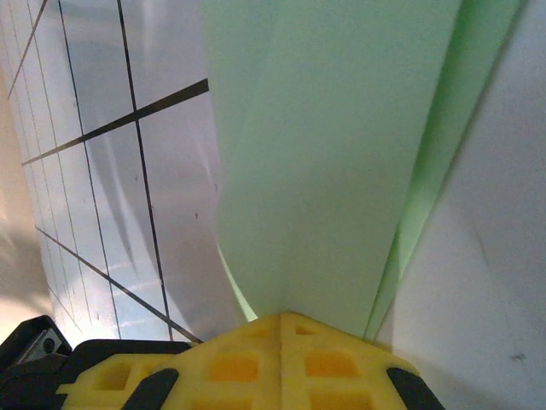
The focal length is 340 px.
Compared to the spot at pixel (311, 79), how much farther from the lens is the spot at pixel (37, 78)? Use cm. roughly 23.6cm
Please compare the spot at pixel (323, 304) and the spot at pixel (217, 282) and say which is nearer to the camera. the spot at pixel (323, 304)
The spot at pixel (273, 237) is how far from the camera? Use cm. roughly 9.1cm
